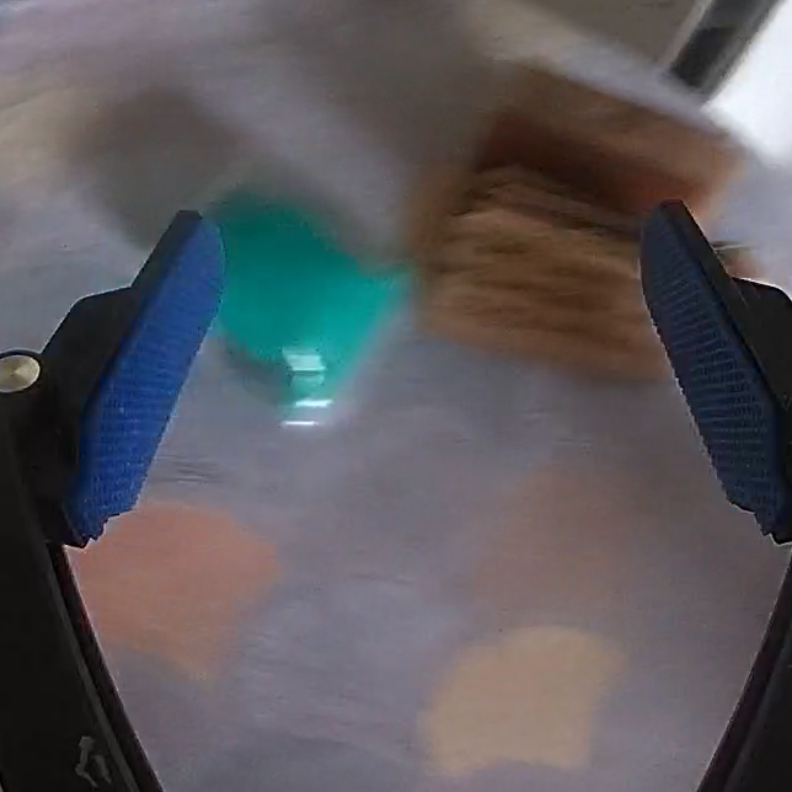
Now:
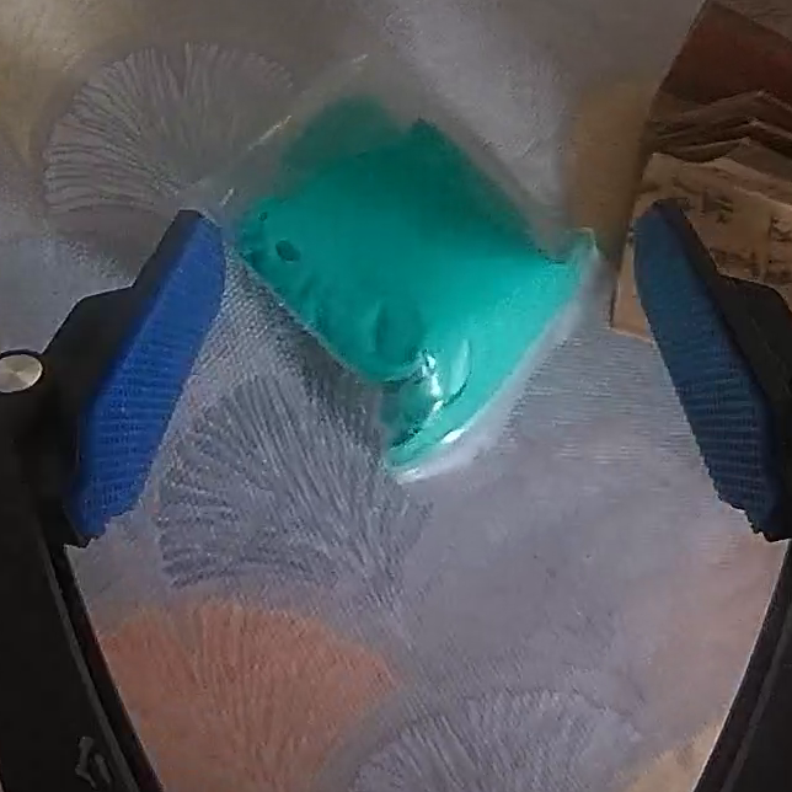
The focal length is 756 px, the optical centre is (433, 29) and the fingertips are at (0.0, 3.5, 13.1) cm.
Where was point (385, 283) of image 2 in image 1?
[289, 322]
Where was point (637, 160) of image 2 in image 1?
[441, 221]
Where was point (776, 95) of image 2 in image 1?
[541, 175]
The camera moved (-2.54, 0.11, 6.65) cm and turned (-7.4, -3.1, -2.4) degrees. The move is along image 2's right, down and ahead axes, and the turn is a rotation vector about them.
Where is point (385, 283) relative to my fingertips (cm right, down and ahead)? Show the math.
Match in image 1: (289, 322)
Lens distortion: too large to triangulate
Depth by eye ≈ 11.5 cm
Right of the camera ≈ -0.8 cm
Down from the camera ≈ 4.0 cm
Offset = (right, down, depth) − fingertips = (-0.8, 4.0, 11.5) − (0.0, 3.5, 13.1) = (-0.8, 0.5, -1.6) cm
Between the fingers? yes
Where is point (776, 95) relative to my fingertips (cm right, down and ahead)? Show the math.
Match in image 1: (541, 175)
Lens distortion: too large to triangulate
Depth by eye ≈ 14.9 cm
Right of the camera ≈ 7.3 cm
Down from the camera ≈ 1.4 cm
Offset = (right, down, depth) − fingertips = (7.3, 1.4, 14.9) − (0.0, 3.5, 13.1) = (7.3, -2.1, 1.8) cm
Between the fingers? no
